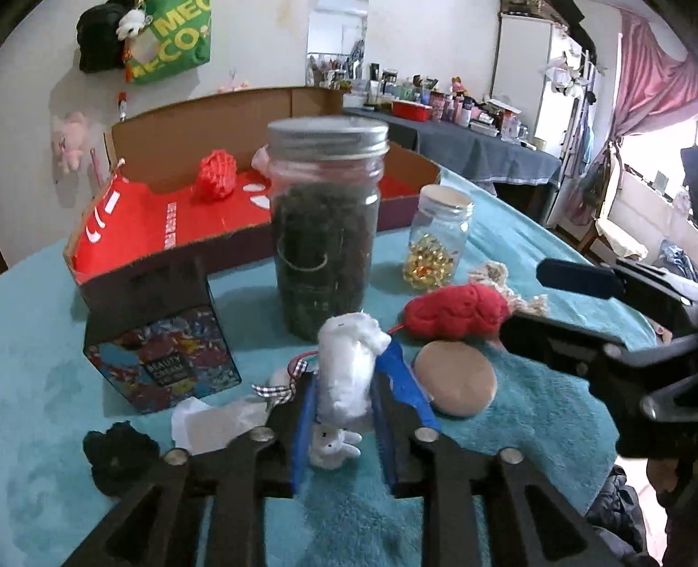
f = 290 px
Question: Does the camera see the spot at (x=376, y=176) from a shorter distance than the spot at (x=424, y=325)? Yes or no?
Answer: Yes.

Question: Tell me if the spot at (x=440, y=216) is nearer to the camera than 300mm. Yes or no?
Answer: Yes.

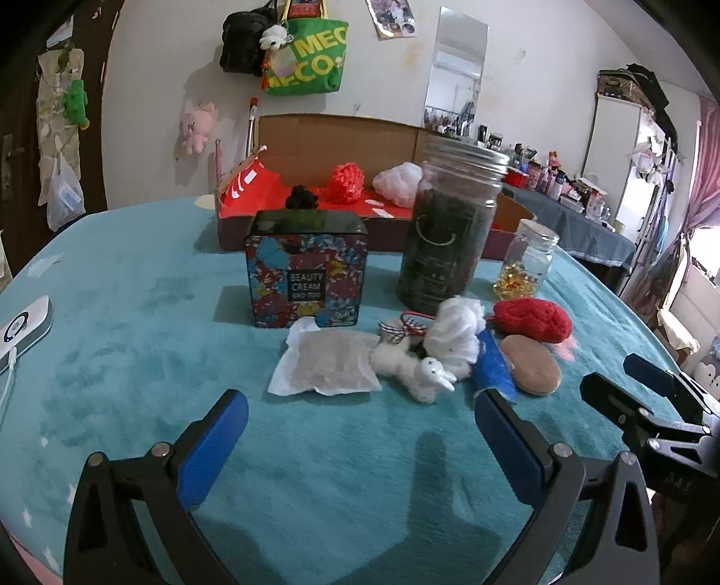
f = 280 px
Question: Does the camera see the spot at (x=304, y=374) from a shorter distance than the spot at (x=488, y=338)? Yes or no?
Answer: Yes.

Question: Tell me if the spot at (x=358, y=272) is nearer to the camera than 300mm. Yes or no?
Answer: Yes.

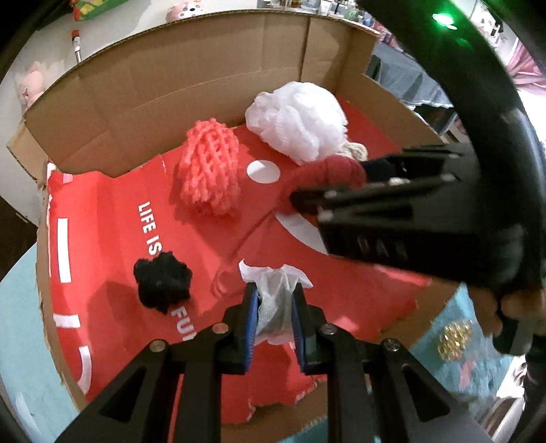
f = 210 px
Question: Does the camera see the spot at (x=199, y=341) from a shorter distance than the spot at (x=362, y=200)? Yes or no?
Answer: Yes.

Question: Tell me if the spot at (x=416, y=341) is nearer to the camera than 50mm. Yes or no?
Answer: No.

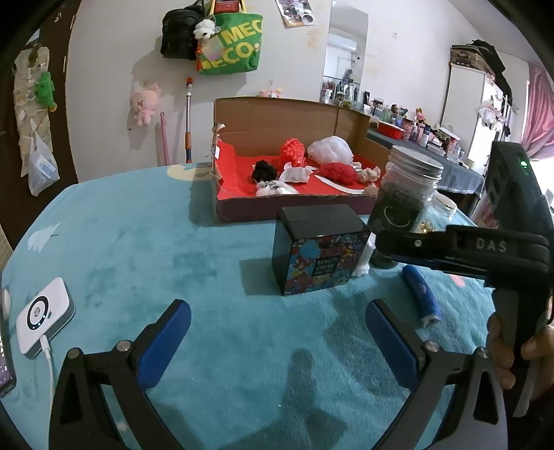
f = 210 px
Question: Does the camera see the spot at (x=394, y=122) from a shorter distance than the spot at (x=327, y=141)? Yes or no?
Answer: No.

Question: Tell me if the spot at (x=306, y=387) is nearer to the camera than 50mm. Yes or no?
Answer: No.

